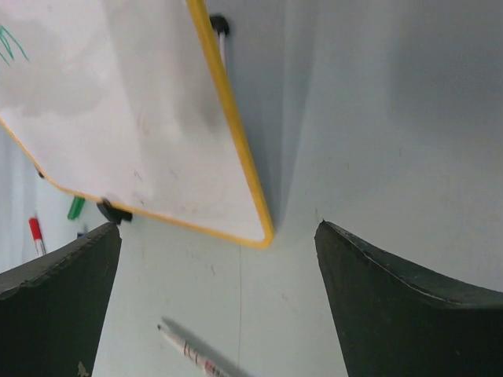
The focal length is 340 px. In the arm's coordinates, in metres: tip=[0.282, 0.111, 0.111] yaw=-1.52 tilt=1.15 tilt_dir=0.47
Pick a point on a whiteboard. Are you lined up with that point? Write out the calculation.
Whiteboard: pixel (95, 74)
Spot straight below the gripper: (320, 227)
Offset right in the image ≈ -0.104 m
Offset up in the image ≈ 0.100 m
Image right, in the arm's axes = (cos(yaw), sin(yaw)) = (cos(-1.52), sin(-1.52)) = (0.051, -0.999)
Image up, in the arm's axes = (-sin(yaw), cos(yaw)) = (0.999, 0.051)
Move = offset right * image right + offset up * image up = -0.104 * (0.051, -0.999) + 0.100 * (0.999, 0.051) = (0.095, 0.109) m
Goal = tip + move = (0.282, 0.111) + (0.095, 0.109) = (0.377, 0.220) m
Length of the move = sqrt(0.095^2 + 0.109^2) = 0.145 m
Lined up (within 0.02 m)? 0.145 >= 0.02, so no
